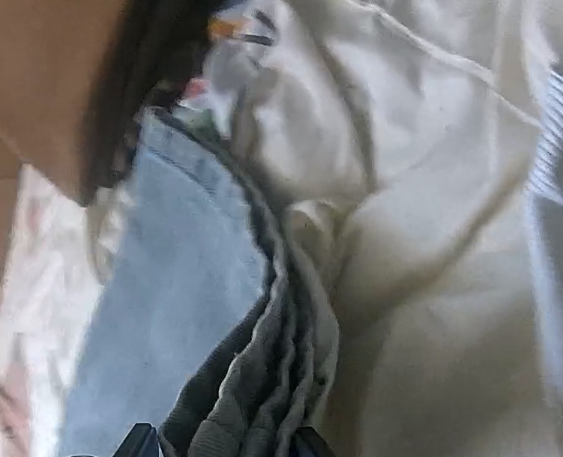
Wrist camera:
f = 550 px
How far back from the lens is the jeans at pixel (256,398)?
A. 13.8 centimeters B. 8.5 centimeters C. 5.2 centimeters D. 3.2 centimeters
A
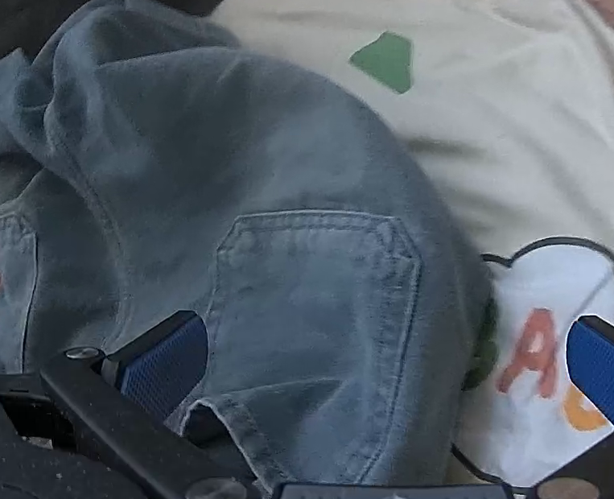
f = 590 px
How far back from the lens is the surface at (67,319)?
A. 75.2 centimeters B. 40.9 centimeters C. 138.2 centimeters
B
